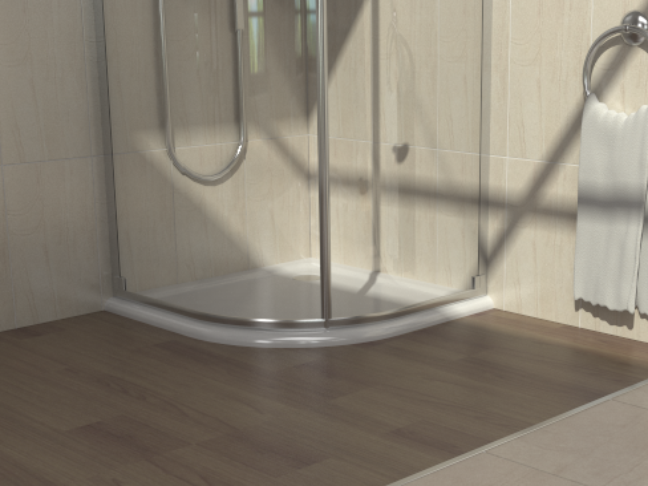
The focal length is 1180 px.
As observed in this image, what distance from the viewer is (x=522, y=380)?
3094 mm

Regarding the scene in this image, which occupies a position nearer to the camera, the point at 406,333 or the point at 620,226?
the point at 620,226

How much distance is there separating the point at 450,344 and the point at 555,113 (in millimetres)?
774

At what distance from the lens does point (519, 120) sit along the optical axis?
3662 mm

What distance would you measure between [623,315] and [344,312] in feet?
2.74

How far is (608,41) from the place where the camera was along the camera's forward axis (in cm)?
338

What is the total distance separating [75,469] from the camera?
256 cm

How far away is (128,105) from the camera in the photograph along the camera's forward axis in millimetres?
3690

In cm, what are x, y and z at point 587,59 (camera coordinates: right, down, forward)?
(76, -53, 339)

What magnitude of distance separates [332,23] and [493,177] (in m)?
0.80

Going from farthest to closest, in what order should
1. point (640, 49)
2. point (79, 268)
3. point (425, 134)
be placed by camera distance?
1. point (79, 268)
2. point (425, 134)
3. point (640, 49)

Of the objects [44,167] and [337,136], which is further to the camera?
[44,167]

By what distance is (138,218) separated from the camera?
3743 mm

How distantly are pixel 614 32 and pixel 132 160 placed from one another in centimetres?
150

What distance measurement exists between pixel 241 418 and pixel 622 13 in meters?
1.58

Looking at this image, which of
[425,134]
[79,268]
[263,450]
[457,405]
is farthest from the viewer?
[79,268]

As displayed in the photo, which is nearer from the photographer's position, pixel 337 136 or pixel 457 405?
pixel 457 405

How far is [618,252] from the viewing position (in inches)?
132

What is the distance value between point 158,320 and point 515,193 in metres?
1.19

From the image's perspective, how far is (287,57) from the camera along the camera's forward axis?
3.32 m

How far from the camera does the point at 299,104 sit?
3.35 metres

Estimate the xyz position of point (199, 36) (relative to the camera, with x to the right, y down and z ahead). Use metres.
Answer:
(-0.34, -0.58, 3.39)

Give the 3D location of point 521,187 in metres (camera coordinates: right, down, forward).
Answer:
(0.62, -0.17, 3.69)
